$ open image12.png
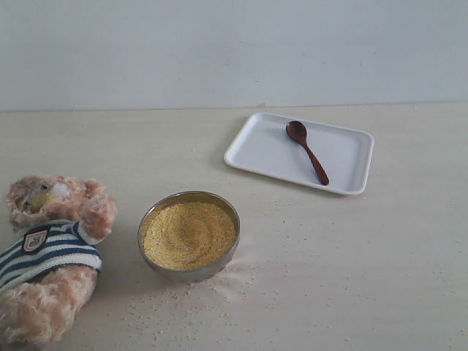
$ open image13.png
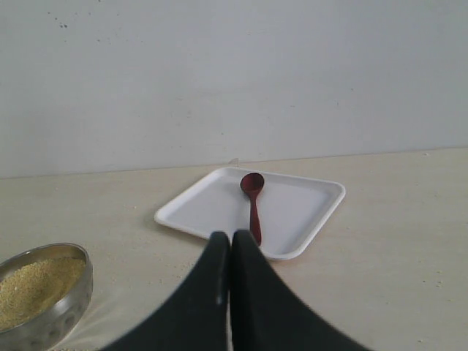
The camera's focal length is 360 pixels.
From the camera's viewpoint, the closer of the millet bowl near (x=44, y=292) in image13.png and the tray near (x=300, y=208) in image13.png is the millet bowl.
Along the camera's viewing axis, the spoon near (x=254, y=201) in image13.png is 56cm out.
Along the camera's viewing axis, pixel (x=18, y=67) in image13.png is 72cm out.
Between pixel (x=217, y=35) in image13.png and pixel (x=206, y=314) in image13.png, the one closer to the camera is pixel (x=206, y=314) in image13.png.
